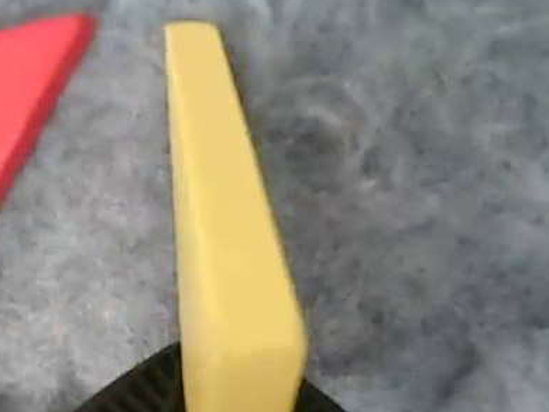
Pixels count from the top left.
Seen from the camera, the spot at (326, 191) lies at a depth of 111 mm.
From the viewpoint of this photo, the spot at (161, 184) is 112 mm away.
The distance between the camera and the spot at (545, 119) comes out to 107 mm.
